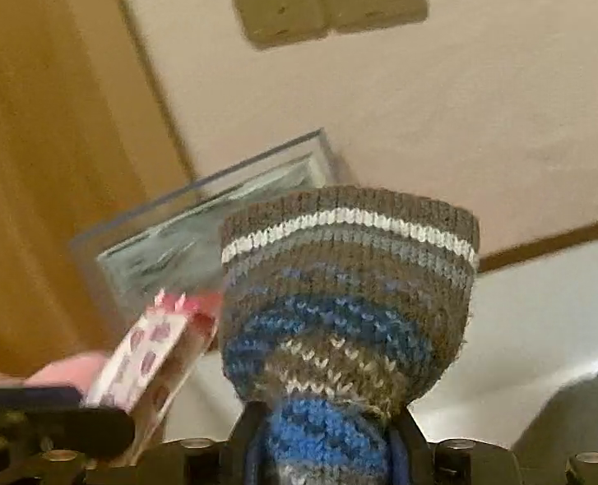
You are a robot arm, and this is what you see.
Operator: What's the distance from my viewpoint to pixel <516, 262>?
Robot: 35.2 centimeters
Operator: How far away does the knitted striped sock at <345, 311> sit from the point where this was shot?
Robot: 13.3 centimeters
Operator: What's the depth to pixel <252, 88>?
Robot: 50.9 centimeters
